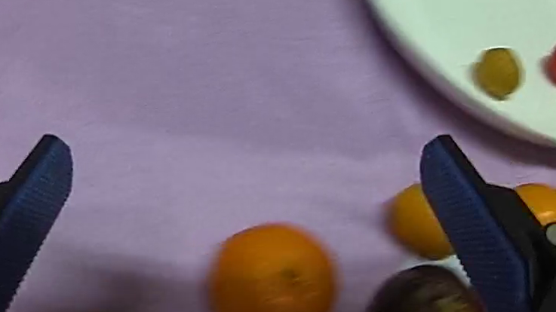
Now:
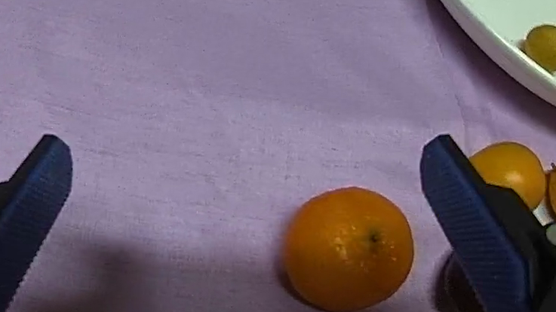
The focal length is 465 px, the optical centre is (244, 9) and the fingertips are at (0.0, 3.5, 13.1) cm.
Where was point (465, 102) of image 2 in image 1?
[407, 131]
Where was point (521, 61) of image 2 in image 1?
[465, 90]
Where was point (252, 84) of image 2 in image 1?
[185, 120]
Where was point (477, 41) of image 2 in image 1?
[418, 70]
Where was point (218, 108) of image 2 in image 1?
[150, 144]
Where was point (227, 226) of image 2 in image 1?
[156, 258]
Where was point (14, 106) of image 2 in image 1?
out of view
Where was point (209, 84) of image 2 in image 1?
[142, 120]
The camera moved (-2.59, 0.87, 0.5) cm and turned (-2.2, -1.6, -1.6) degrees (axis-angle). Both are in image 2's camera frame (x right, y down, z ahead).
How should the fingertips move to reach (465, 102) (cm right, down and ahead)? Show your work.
Match in image 1: (407, 131)
Lens distortion: too large to triangulate
Depth ≈ 21.5 cm
Right of the camera ≈ 11.3 cm
Down from the camera ≈ 4.7 cm
Offset = (right, down, depth) - fingertips = (11.3, 4.7, 21.5) - (0.0, 3.5, 13.1) = (11.3, 1.2, 8.4) cm
Would closing now pinch that exact spot? no
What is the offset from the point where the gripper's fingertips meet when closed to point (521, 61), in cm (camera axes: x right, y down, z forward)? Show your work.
Match in image 1: (465, 90)
Lens distortion: too large to triangulate
Depth ≈ 19.3 cm
Right of the camera ≈ 13.3 cm
Down from the camera ≈ 2.5 cm
Offset = (right, down, depth) - fingertips = (13.3, 2.5, 19.3) - (0.0, 3.5, 13.1) = (13.3, -1.0, 6.2) cm
Would closing now pinch that exact spot? no
